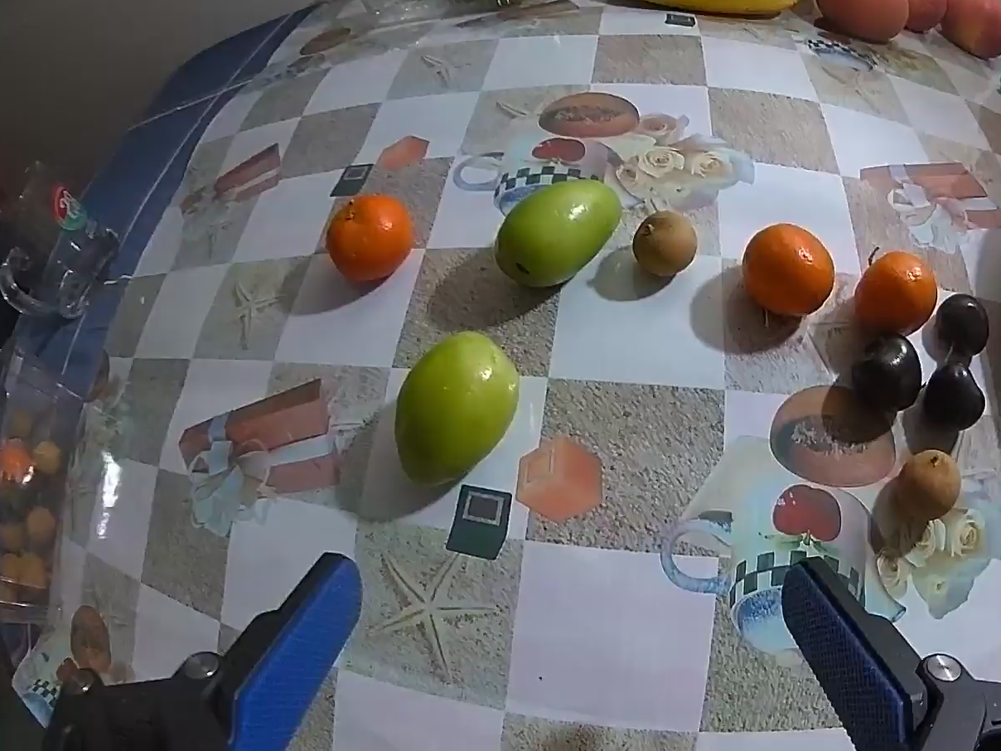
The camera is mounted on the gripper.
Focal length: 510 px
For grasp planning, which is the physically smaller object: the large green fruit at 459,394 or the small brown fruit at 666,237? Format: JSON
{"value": "small brown fruit"}
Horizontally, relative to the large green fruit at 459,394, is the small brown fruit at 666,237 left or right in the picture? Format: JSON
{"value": "right"}
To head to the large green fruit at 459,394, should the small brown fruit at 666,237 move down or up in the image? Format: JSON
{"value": "down"}
